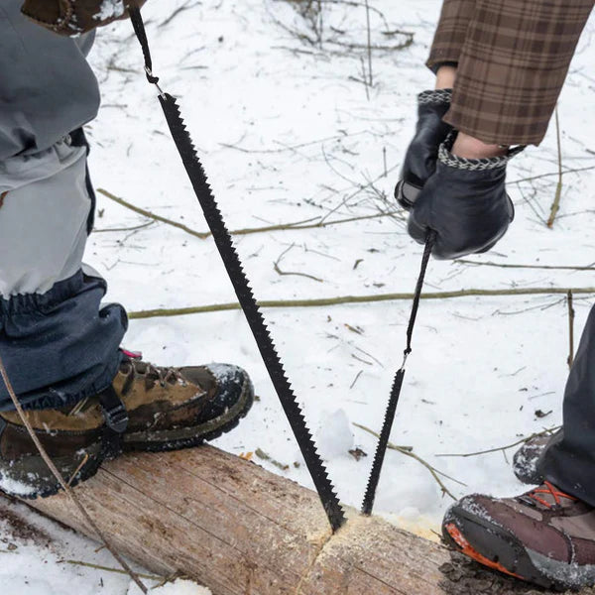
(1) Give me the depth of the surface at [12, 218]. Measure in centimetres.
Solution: 116.6 cm or so.
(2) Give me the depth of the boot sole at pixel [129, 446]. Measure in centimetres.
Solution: 131.3 cm or so.
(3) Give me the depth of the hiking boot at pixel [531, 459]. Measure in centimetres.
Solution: 131.7 cm or so.
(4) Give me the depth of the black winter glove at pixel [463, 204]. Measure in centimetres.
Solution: 110.2 cm or so.
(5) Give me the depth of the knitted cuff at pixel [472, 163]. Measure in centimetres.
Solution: 108.1 cm or so.
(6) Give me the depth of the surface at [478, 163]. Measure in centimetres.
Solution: 107.8 cm or so.
